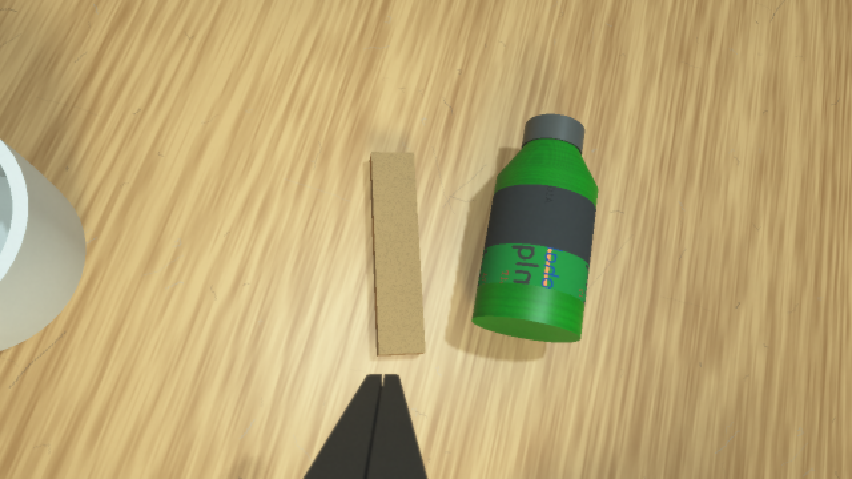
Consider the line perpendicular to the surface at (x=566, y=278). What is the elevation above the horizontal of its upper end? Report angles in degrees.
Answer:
73
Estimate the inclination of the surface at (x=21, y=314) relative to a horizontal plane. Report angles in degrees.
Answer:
88
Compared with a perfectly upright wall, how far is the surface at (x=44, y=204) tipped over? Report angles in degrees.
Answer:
1
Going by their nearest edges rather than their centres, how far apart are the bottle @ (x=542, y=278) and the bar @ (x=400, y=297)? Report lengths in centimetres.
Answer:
2.2
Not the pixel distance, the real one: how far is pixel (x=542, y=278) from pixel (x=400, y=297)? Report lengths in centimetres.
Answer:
6.8
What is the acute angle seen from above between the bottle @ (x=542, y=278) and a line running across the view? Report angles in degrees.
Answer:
79
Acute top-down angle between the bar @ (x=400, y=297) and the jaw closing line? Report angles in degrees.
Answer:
87
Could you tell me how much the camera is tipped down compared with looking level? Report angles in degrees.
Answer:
72
